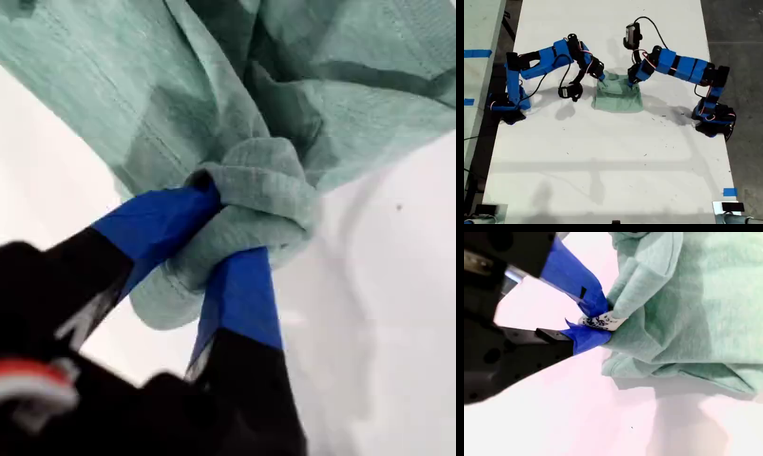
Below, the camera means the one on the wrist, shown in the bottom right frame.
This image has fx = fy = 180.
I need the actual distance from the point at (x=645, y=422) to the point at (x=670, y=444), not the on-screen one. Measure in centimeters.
Just about 2.2cm.

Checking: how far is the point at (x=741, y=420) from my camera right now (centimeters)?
Approximately 11.2cm.

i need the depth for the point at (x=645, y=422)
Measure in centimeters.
It's 14.0cm away.

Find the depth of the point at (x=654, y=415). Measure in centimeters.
The camera is 13.8cm from the point at (x=654, y=415).

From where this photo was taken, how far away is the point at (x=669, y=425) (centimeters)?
Depth: 13.1cm.

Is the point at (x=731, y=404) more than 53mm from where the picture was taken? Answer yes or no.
yes

